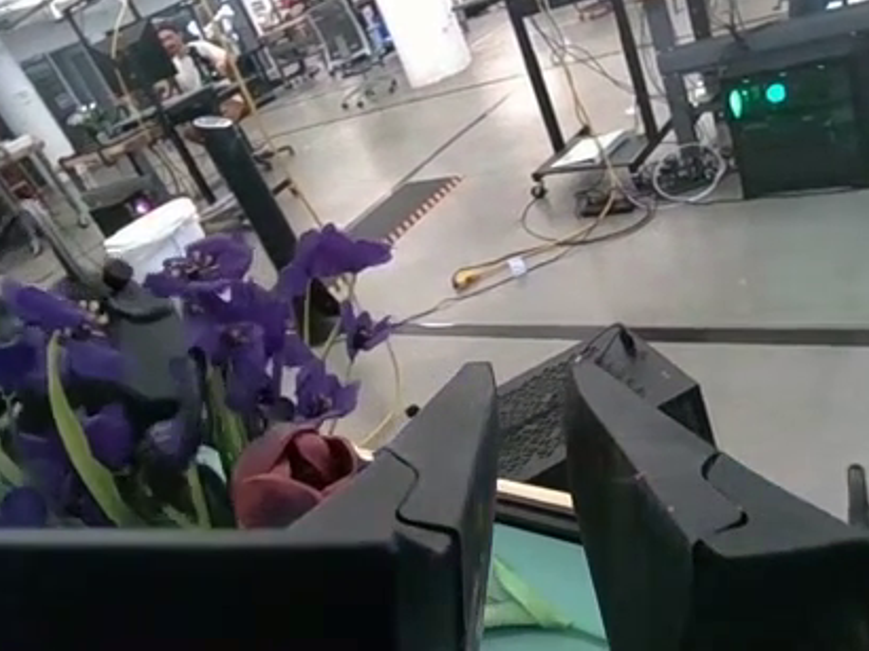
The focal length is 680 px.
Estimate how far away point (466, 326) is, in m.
2.45
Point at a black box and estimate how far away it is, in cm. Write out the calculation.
Position in the image: (804, 94)
Edge pixels: (797, 48), (813, 187)
Span in pixels = sqrt((813 - 797)^2 + (187 - 48)^2) = 140 px
Actual span ≈ 49.2 cm
Distance from the camera = focal length * actual span / span in pixels = 680 * 49.2 / 140 = 239.0 cm
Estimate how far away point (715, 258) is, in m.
2.30
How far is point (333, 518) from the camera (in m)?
0.06
